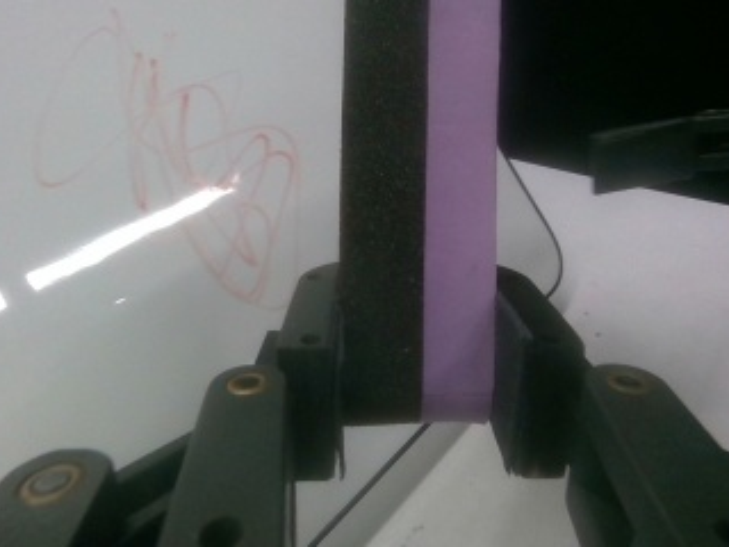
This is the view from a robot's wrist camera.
camera depth of the scribble seen at [187, 172] = 21.8 centimetres
camera depth of the spot at pixel [96, 333] = 18.2 centimetres
camera depth of the spot at pixel [577, 245] = 41.4 centimetres
camera depth of the spot at pixel [80, 429] = 17.2 centimetres
camera depth of the spot at pixel [21, 331] = 17.1 centimetres
